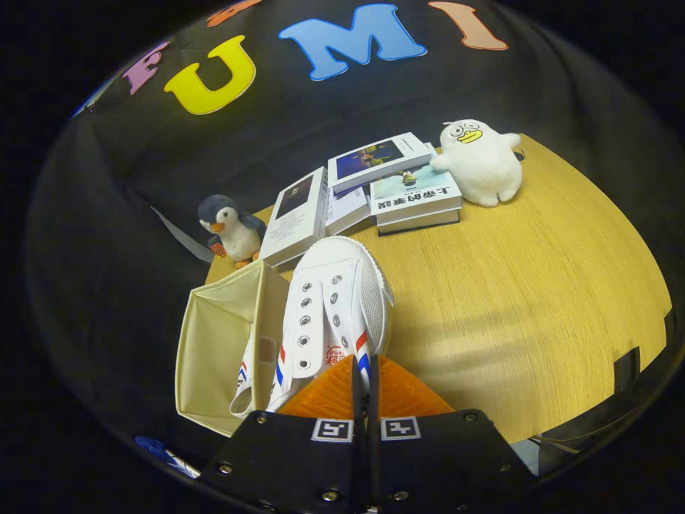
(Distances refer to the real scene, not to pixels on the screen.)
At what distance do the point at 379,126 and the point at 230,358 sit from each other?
0.807 m

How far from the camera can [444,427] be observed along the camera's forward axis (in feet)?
0.179

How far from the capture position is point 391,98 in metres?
0.536

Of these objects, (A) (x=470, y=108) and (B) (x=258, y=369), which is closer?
(B) (x=258, y=369)

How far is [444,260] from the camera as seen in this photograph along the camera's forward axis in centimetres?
37.1

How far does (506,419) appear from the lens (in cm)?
17.6

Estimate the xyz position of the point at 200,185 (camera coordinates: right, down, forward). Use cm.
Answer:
(-57.8, -33.4, 78.0)

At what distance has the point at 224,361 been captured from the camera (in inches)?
13.72

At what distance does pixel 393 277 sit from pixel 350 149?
0.557m

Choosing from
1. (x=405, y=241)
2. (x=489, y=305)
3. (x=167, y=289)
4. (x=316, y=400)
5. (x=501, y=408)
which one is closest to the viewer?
(x=316, y=400)

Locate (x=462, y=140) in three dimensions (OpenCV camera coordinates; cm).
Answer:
(21.5, -25.5, 34.4)

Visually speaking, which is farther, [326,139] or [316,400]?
[326,139]

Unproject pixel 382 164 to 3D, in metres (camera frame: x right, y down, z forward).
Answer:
(0.080, -0.228, 0.461)

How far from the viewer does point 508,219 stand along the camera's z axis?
0.356 meters

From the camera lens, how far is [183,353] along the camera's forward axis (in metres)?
0.284

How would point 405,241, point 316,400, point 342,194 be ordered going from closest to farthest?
1. point 316,400
2. point 405,241
3. point 342,194

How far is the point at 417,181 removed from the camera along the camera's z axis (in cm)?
42.1

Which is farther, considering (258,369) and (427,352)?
(427,352)

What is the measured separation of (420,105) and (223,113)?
628mm

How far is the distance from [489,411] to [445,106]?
0.853 meters

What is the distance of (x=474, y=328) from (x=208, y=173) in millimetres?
977

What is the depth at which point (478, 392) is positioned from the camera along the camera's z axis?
0.224 meters

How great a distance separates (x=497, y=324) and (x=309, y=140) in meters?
0.764
